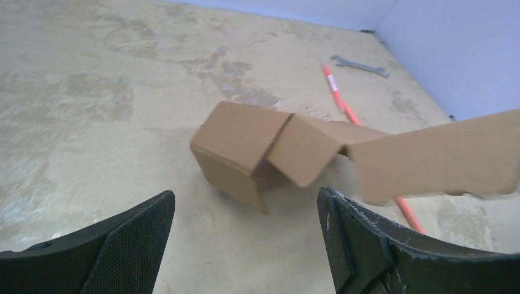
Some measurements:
gripper lateral delta to the paper box located at (x=260, y=130)	right: 6 mm
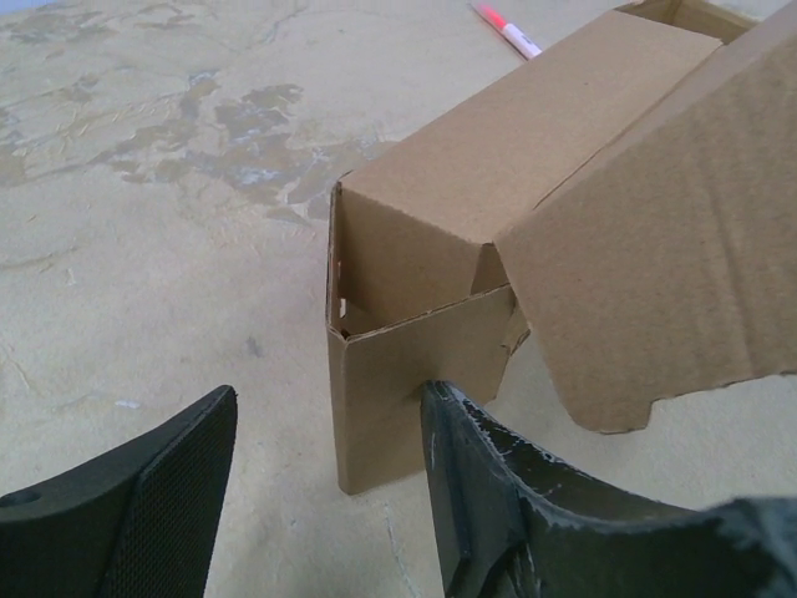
gripper lateral delta to the paper box located at (x=526, y=143)	right: 55 mm
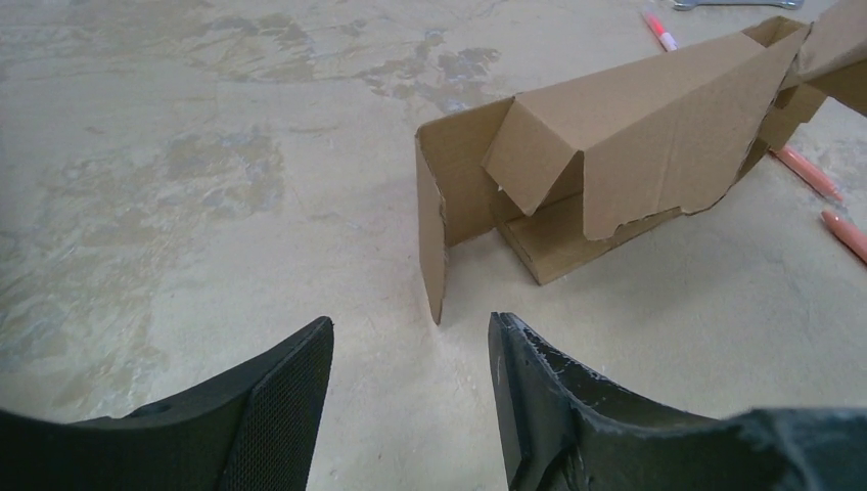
gripper lateral delta to the paper box located at (x=576, y=163)	right: 71 mm
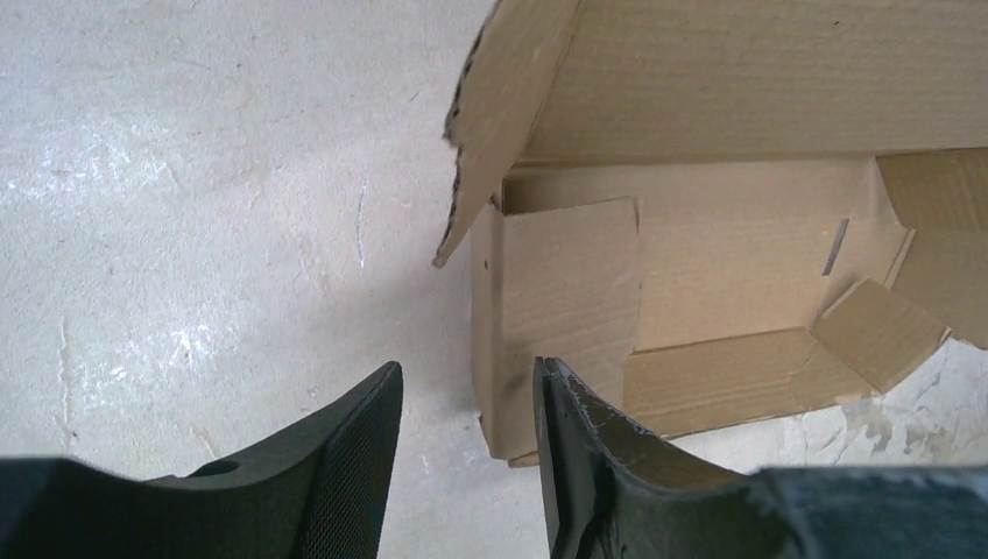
gripper lateral delta to the cardboard located at (x=721, y=186)	right: 99 mm
